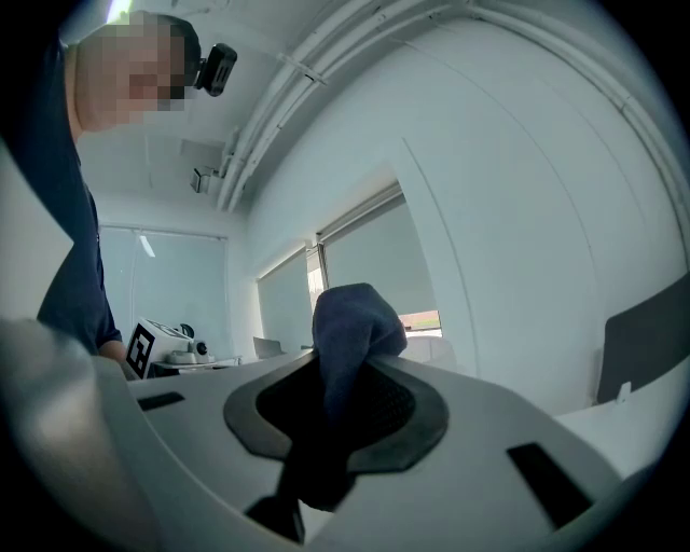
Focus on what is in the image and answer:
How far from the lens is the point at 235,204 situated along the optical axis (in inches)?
72.36

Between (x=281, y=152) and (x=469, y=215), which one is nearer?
(x=469, y=215)

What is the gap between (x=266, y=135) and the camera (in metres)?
1.10

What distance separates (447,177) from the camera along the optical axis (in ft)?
1.51

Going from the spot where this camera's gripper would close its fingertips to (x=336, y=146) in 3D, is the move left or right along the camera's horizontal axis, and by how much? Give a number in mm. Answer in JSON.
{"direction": "left", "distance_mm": 47}

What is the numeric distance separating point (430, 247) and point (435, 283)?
0.392 feet

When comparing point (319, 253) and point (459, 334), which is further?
point (319, 253)

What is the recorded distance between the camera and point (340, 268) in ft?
3.41

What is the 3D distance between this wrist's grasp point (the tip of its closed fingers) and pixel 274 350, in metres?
1.34

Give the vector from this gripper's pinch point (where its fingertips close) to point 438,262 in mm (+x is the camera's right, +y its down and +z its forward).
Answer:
(308, -89, 383)

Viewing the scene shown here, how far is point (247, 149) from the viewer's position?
4.304 ft

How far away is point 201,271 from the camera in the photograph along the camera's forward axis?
1.62m

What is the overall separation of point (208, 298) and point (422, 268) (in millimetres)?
2231

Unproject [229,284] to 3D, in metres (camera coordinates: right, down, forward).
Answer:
(-1.465, 0.133, 1.793)

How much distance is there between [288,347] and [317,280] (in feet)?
2.48

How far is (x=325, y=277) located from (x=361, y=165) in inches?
29.11

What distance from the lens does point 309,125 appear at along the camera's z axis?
1108 millimetres

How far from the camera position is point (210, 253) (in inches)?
67.79

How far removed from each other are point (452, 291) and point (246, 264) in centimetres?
224.5

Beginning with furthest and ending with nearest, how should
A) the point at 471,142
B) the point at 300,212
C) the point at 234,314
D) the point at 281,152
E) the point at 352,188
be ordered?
the point at 234,314 > the point at 281,152 > the point at 300,212 > the point at 352,188 > the point at 471,142

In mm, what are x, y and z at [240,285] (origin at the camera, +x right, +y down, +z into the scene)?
(-1344, 150, 1881)

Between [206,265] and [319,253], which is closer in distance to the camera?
[319,253]

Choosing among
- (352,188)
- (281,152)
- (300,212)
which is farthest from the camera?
(281,152)

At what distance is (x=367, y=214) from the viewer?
0.91 meters

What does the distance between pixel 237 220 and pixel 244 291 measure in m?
1.01

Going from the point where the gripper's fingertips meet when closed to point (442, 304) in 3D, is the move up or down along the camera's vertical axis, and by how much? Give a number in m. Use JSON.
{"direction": "down", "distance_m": 0.047}

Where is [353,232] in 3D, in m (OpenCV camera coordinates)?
(0.044, -0.251, 0.973)
